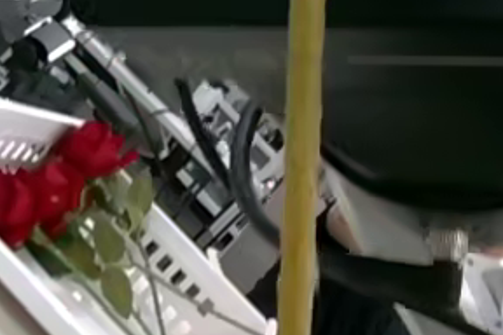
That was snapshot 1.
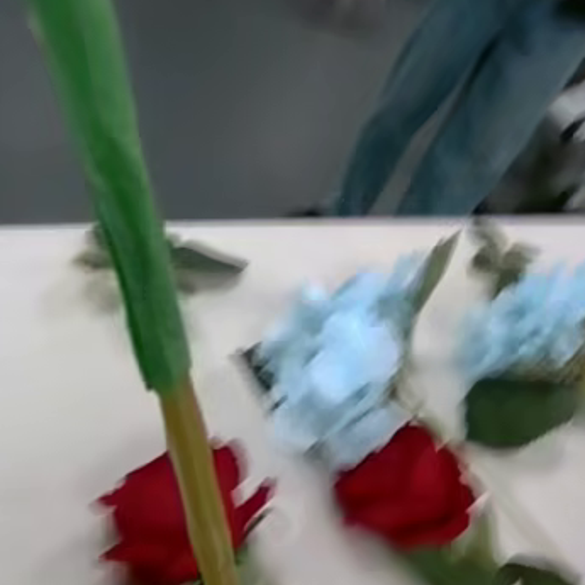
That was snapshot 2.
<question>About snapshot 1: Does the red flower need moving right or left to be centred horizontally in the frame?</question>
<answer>right</answer>
